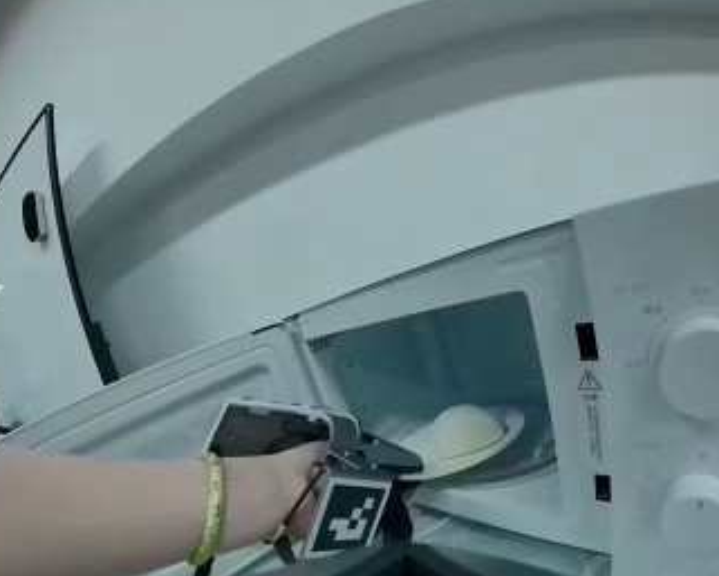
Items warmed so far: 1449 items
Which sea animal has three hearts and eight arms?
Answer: The octopus has three hearts and eight arms.
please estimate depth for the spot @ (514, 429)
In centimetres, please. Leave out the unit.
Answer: 31.8
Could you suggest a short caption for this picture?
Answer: Reaching into an open microwave
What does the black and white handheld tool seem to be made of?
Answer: Probably mostly hard plastic
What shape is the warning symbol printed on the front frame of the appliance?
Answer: The warning symbol is a triangle.
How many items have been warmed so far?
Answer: So far, 1449 items have been warmed.
